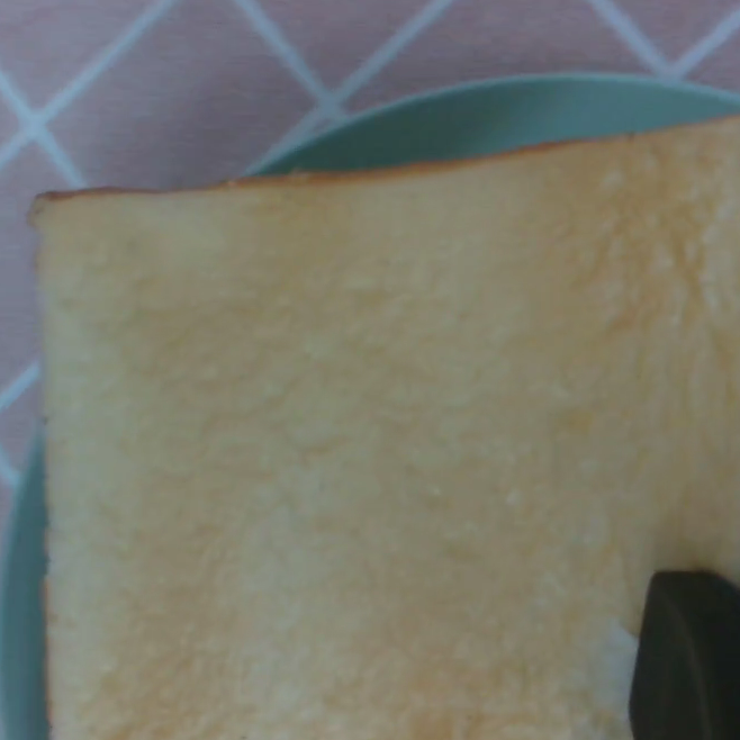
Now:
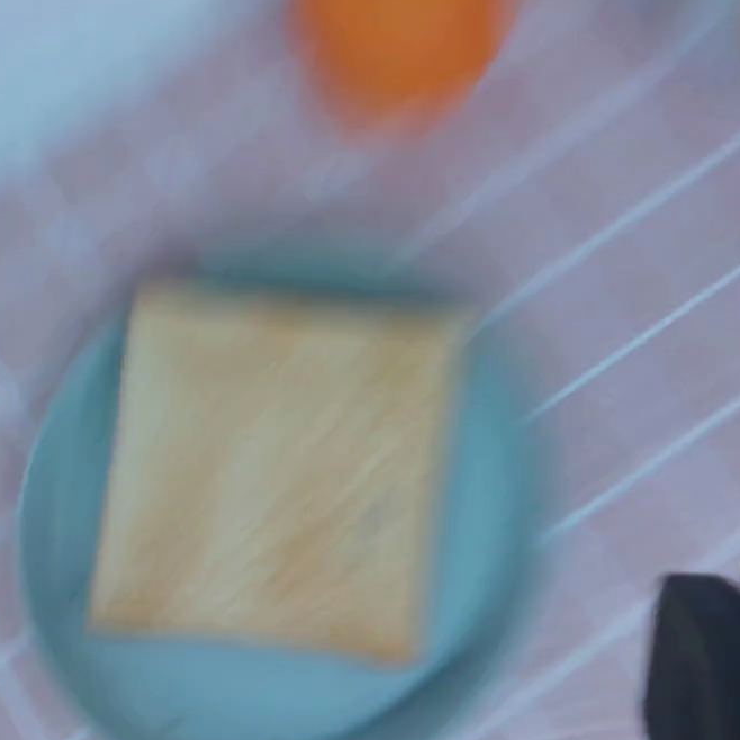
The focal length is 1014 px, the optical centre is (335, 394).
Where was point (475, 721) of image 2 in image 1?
out of view
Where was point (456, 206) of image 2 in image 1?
out of view
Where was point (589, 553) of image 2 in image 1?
out of view
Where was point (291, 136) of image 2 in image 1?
out of view
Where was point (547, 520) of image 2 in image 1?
out of view
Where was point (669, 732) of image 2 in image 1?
on the gripper
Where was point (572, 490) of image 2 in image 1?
out of view
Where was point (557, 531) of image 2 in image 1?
out of view
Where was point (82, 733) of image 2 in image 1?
out of view
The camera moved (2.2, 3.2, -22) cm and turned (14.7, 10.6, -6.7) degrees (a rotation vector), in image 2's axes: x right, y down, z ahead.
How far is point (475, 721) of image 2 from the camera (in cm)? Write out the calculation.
Match in image 1: out of view, so can't triangulate
Estimated depth ≈ 37.4 cm
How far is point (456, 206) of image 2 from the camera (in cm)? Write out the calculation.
Match in image 1: out of view, so can't triangulate
Estimated depth ≈ 42.8 cm
